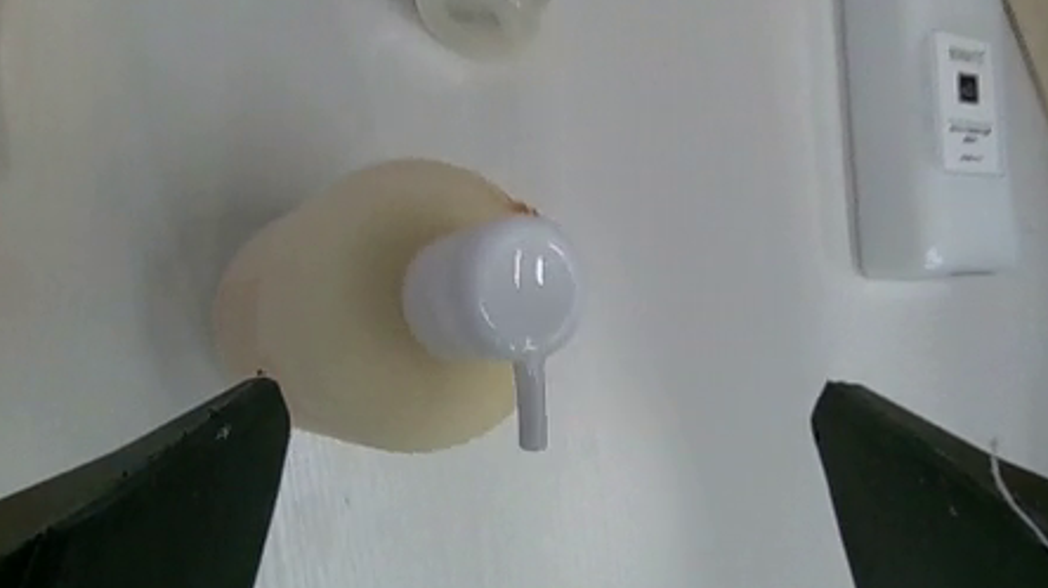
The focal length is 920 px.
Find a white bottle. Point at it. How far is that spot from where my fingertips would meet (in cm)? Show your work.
Where the fingertips would meet: pixel (555, 411), depth ≈ 14.9 cm
White bottle: pixel (924, 12), depth ≈ 44.1 cm
Ahead = object depth - fingertip depth = 44.1 - 14.9 = 29.2 cm
Right of the fingertips ≈ 17.4 cm
Down from the fingertips ≈ -15.4 cm
Straight-line distance = √(ahead² + right² + down²) = √(29.2² + 17.4² + (-15.4)²) = 37.3 cm
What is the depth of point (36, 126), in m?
0.29
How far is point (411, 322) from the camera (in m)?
0.21
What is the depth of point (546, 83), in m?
0.39
